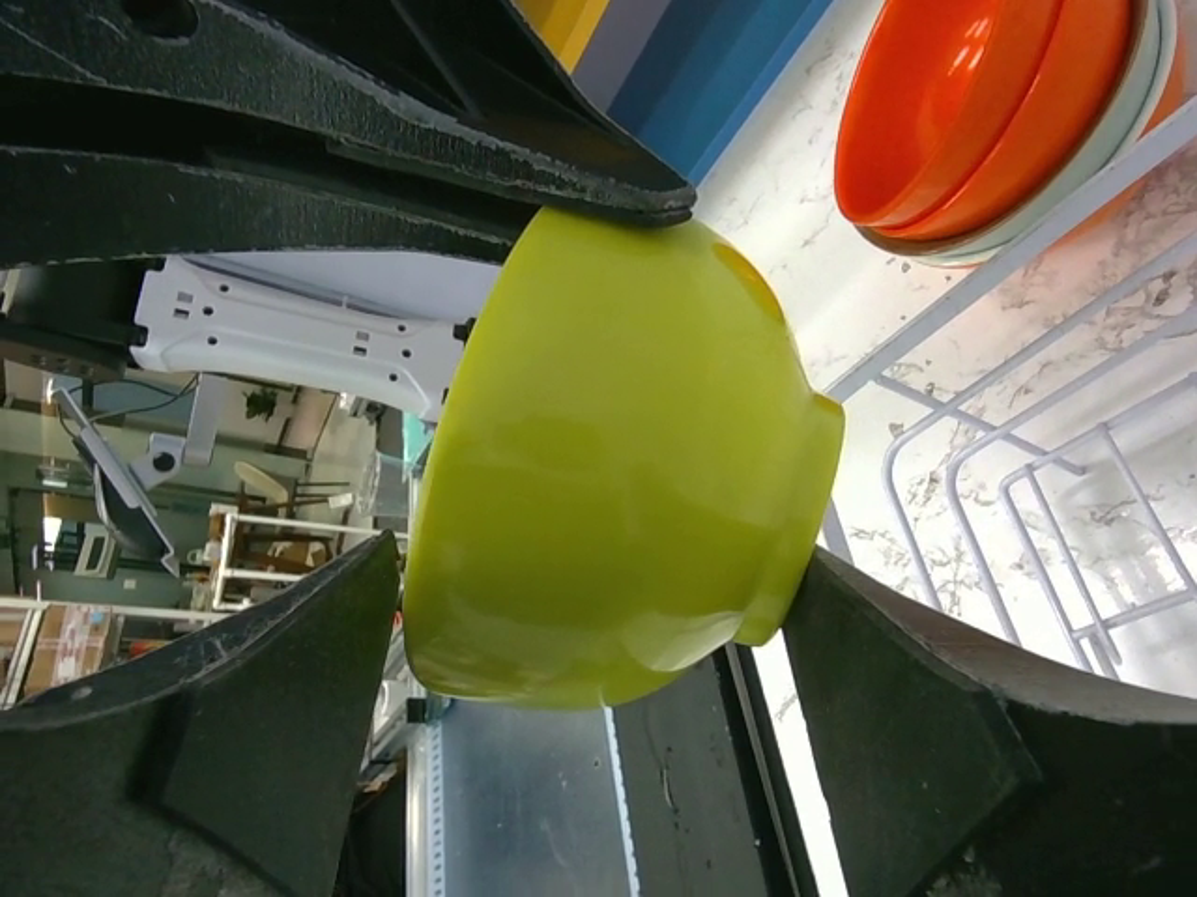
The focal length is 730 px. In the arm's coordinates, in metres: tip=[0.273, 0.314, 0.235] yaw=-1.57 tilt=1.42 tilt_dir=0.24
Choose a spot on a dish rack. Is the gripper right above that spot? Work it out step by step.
Dish rack: pixel (1061, 449)
Where the gripper would land: (1120, 643)
Gap right in the picture ≈ 0.003 m
Gap up in the picture ≈ 0.074 m
Picture right, in the arm's axes = (cos(yaw), sin(yaw)) = (cos(-1.57), sin(-1.57)) = (0.001, -1.000)
Picture up, in the arm's axes = (-sin(yaw), cos(yaw)) = (1.000, 0.001)
Move = gap right × picture right + gap up × picture up = 0.003 × (0.001, -1.000) + 0.074 × (1.000, 0.001) = (0.074, -0.003) m
New position = tip + move = (0.273, 0.314) + (0.074, -0.003) = (0.347, 0.311) m
Length of the move = √(0.074² + (-0.003)²) = 0.074 m
Lined up (within 0.02 m)? 0.074 ≥ 0.02, so no
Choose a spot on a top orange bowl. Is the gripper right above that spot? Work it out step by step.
Top orange bowl: pixel (945, 73)
Where the gripper would land: (1120, 643)
Gap right in the picture ≈ 0.029 m (measured parallel to the ground, though from here the point appears left of the landing spot)
Gap up in the picture ≈ 0.213 m
Picture right, in the arm's axes = (cos(yaw), sin(yaw)) = (cos(-1.57), sin(-1.57)) = (0.001, -1.000)
Picture up, in the arm's axes = (-sin(yaw), cos(yaw)) = (1.000, 0.001)
Move = gap right × picture right + gap up × picture up = 0.029 × (0.001, -1.000) + 0.213 × (1.000, 0.001) = (0.213, -0.029) m
New position = tip + move = (0.273, 0.314) + (0.213, -0.029) = (0.486, 0.285) m
Length of the move = √(0.213² + (-0.029)²) = 0.215 m
Lined up (within 0.02 m)? 0.215 ≥ 0.02, so no
